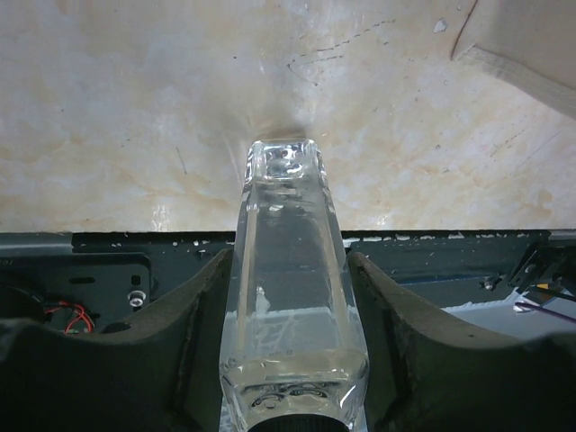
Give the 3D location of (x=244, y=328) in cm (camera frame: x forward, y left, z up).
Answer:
(10.9, 1.5, -3.5)

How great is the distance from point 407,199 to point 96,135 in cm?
23.7

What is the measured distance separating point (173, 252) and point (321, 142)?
0.450 feet

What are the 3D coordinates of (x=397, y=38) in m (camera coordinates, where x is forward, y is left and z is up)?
(0.212, -0.064, 0.108)

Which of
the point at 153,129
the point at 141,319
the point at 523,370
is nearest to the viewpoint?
the point at 523,370

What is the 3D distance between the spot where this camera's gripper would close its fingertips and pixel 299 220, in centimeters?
1.8

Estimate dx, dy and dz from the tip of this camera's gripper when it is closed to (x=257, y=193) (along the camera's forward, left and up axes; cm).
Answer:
(2.0, 1.8, 3.0)

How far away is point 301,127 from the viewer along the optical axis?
232mm

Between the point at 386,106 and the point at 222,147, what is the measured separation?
0.374 ft

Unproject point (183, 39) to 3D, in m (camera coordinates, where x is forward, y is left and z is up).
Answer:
(0.181, 0.057, 0.092)

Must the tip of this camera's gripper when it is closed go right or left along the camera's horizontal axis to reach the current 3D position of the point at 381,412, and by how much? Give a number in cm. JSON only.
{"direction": "right", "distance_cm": 2.7}

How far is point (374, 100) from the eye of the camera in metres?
0.234

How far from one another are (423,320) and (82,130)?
0.201m

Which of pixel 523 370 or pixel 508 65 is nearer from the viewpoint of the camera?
pixel 523 370

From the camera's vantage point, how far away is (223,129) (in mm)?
218

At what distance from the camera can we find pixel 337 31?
0.200m

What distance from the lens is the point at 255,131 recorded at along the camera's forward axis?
225mm

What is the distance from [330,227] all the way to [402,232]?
0.201m

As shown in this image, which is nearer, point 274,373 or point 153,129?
point 274,373

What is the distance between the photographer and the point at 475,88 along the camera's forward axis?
0.250 meters

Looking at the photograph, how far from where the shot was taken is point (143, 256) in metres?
0.259

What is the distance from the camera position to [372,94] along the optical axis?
0.231 m

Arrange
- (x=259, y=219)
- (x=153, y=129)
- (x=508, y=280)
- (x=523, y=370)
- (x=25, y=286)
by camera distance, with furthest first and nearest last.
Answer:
1. (x=508, y=280)
2. (x=25, y=286)
3. (x=153, y=129)
4. (x=259, y=219)
5. (x=523, y=370)

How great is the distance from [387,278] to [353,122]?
15.2 cm

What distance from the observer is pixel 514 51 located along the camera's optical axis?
0.701 ft

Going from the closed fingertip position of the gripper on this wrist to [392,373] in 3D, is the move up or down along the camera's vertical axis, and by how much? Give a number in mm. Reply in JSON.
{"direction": "down", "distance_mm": 25}
